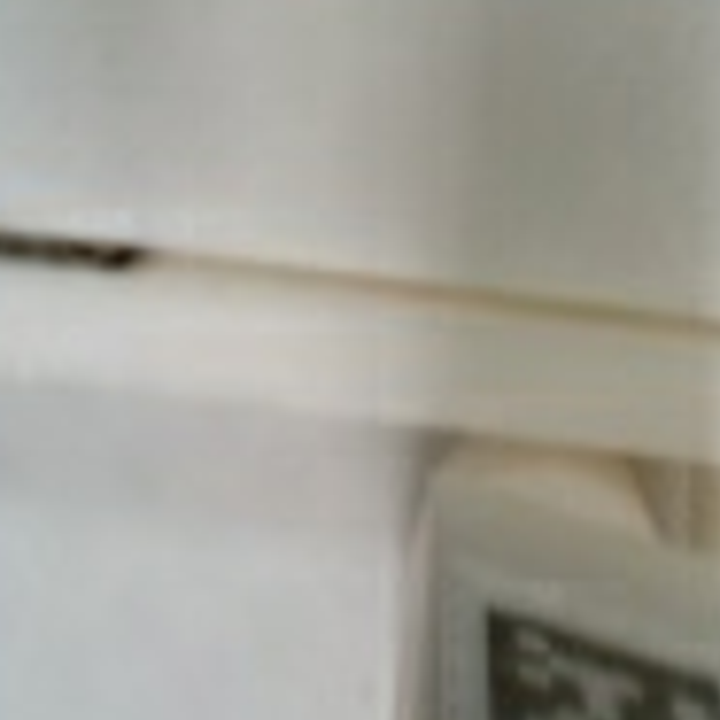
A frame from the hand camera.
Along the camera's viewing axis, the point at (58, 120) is 12 cm out.
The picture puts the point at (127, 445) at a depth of 15 cm.
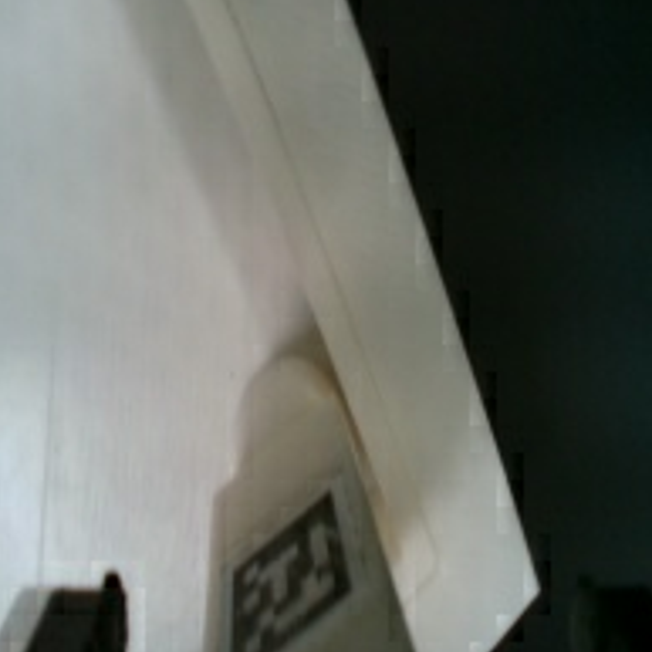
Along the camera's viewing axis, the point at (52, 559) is 15 cm out.
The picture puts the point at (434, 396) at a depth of 13 cm.
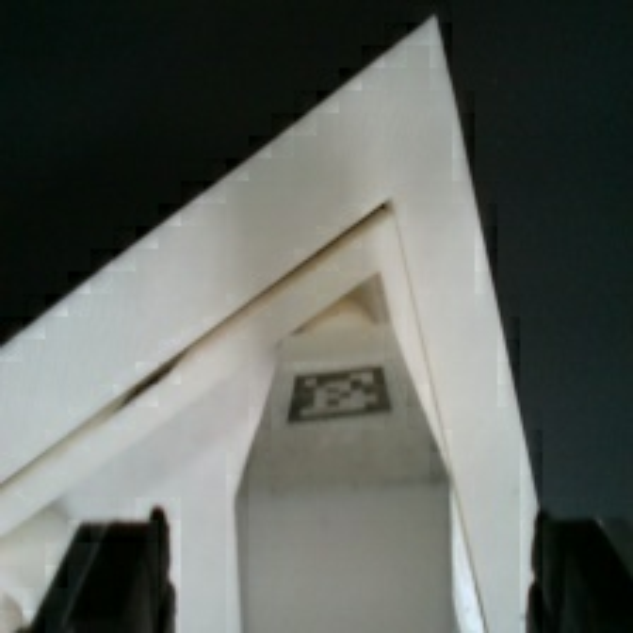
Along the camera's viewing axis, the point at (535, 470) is 15 cm out.
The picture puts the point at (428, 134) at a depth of 11 cm.
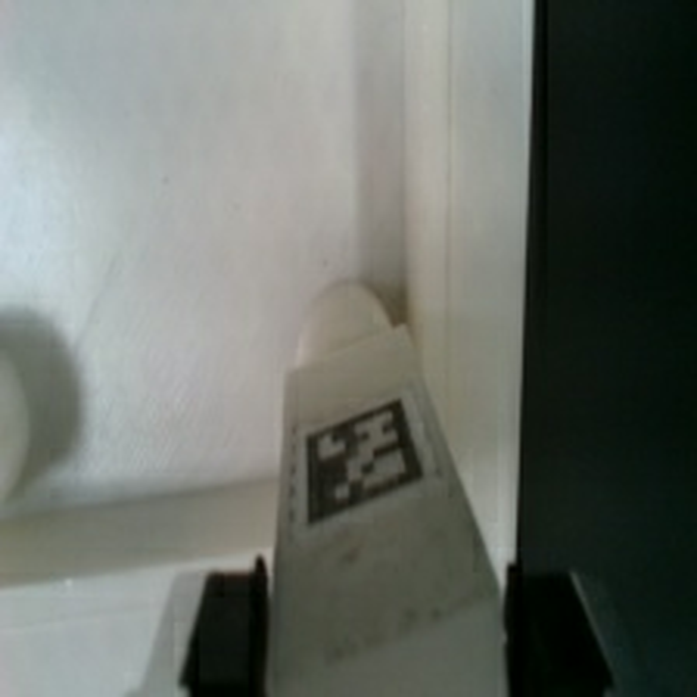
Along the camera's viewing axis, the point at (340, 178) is 15 cm out.
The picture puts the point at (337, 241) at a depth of 15 cm.
